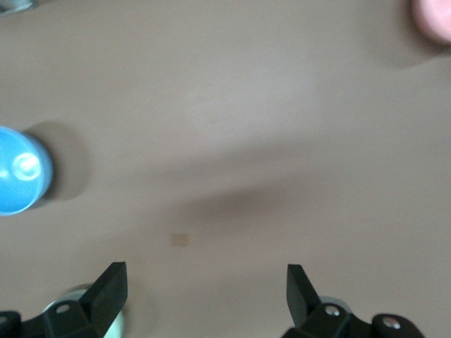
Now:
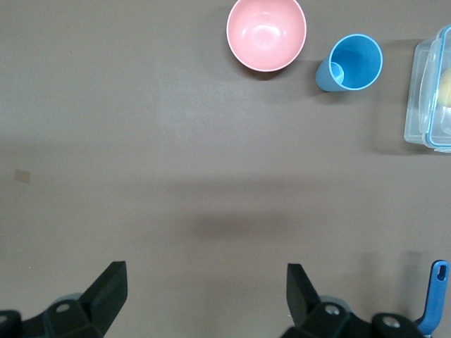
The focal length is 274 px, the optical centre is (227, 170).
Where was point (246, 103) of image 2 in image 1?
[439, 87]
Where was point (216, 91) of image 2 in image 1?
[397, 82]
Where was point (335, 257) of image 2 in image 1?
out of view
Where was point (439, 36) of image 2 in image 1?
out of view
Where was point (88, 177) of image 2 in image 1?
[257, 223]
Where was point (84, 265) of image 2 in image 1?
[270, 323]
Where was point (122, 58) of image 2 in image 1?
[272, 72]
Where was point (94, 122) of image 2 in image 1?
[253, 157]
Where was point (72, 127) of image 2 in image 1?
[228, 170]
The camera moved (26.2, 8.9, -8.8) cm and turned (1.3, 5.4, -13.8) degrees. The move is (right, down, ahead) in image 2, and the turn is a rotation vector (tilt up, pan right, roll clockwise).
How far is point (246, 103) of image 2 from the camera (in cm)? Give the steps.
In image 1: (439, 87)
Lens distortion: small
Corrected for the turn = (439, 87) rotated by (-1.3, -5.4, 13.8) degrees = (411, 145)
Parallax in x = 411 - 246 = 165 px
Pixels from centre = 411 - 227 = 184 px
Depth = (focal length * move right - pixels from centre * move ahead) / parallax = (274 * 26.2 - 184 * (-8.8)) / 165 = (7178.8 - (-1619.2)) / 165 = 8798 / 165 = 53.3 cm
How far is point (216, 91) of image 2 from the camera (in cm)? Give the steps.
In image 1: (397, 82)
Lens distortion: small
Corrected for the turn = (397, 82) rotated by (-1.3, -5.4, 13.8) degrees = (377, 131)
Parallax in x = 377 - 216 = 161 px
Pixels from centre = 377 - 227 = 150 px
Depth = (focal length * move right - pixels from centre * move ahead) / parallax = (274 * 26.2 - 150 * (-8.8)) / 161 = (7178.8 - (-1320)) / 161 = 8498.8 / 161 = 52.8 cm
